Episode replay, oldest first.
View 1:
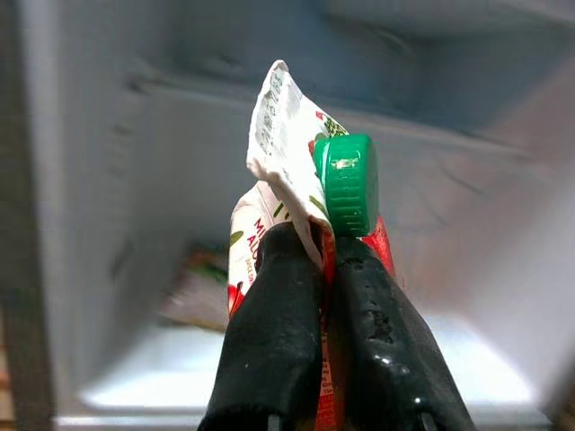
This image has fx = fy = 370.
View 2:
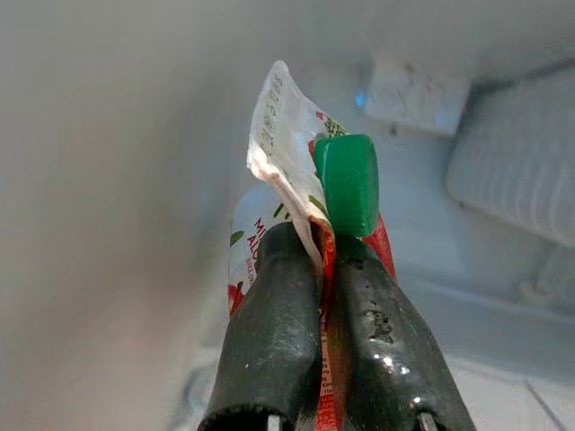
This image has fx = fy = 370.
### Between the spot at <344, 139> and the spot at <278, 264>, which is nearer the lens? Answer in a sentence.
Comparing the spot at <278, 264> with the spot at <344, 139>, the nearer to the camera is the spot at <278, 264>.

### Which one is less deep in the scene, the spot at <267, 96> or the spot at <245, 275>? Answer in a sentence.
Of the two, the spot at <267, 96> and the spot at <245, 275>, the one nearest the camera is the spot at <267, 96>.

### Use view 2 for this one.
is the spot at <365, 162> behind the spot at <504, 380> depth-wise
no

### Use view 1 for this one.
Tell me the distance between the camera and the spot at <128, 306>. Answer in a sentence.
The z-distance from the camera to the spot at <128, 306> is 11.5 in.

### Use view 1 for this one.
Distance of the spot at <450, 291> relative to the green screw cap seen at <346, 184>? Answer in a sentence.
The distance of the green screw cap seen at <346, 184> from the spot at <450, 291> is about 14.2 in.

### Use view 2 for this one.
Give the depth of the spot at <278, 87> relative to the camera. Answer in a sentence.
The estimated depth of the spot at <278, 87> from the camera is 3.9 in.

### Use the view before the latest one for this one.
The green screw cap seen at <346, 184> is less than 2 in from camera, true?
no

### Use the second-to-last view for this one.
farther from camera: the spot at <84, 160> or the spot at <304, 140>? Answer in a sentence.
Of the spot at <84, 160> and the spot at <304, 140>, the one with the larger depth is the spot at <84, 160>.

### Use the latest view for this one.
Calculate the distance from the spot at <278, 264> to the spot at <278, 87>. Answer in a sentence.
From the spot at <278, 264> to the spot at <278, 87> it is 2.0 in.

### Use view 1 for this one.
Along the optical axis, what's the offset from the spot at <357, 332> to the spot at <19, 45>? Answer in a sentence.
The spot at <19, 45> sits deeper in the scene than the spot at <357, 332>, by 3.2 in.

